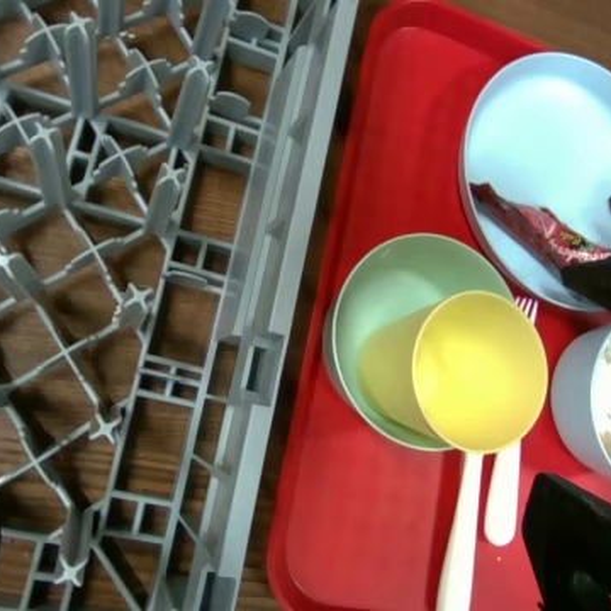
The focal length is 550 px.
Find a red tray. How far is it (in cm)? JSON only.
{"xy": [369, 491], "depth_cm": 33.3}
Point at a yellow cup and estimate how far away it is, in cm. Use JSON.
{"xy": [455, 362], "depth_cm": 32.0}
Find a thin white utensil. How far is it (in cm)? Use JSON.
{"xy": [501, 511], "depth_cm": 34.6}
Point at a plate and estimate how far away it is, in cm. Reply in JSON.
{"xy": [564, 145], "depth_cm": 40.3}
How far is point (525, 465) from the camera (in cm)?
36.3
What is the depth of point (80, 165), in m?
0.30
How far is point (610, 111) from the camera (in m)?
0.41
